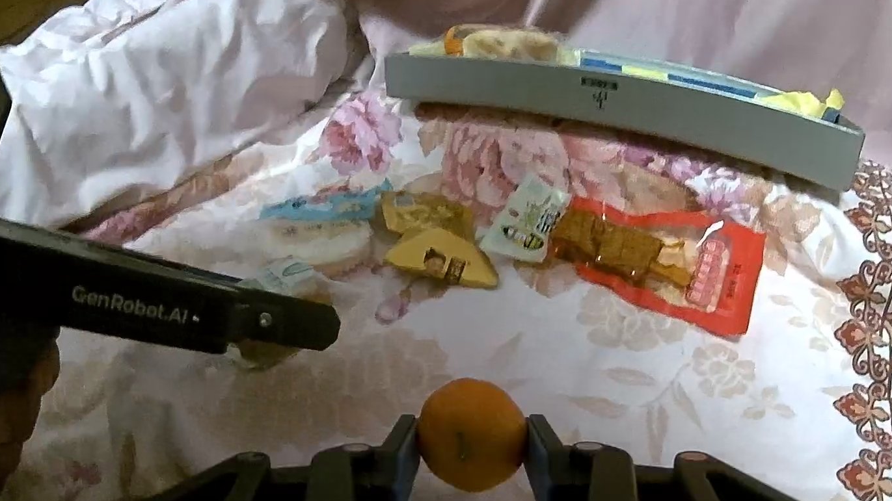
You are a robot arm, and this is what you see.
An arrow drawn on the photo from the small orange seen at (473, 429) to the meat packet seen at (686, 266) points which way horizontally, right or left? Return JSON.
Answer:
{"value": "right"}
If a scanner bar swept this photo starting at its right side, which would it pass over sooner, the meat packet seen at (686, 266) or the small orange seen at (473, 429)? Return JSON.
Answer:
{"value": "the meat packet"}
If only a small saucer is free to put one down on, which would fit on it more easily, the small orange seen at (473, 429) or the meat packet seen at (686, 266)? Return JSON.
Answer:
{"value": "the small orange"}
If the meat packet seen at (686, 266) and the small orange seen at (473, 429) were lined up directly in front of the lens without changing how far each is from it, which would be at least partly hidden, the meat packet seen at (686, 266) or the small orange seen at (473, 429)? Return JSON.
Answer:
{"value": "the meat packet"}
Should the robot plan a wider path for the meat packet seen at (686, 266) than for the small orange seen at (473, 429)? Return JSON.
Answer:
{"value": "yes"}
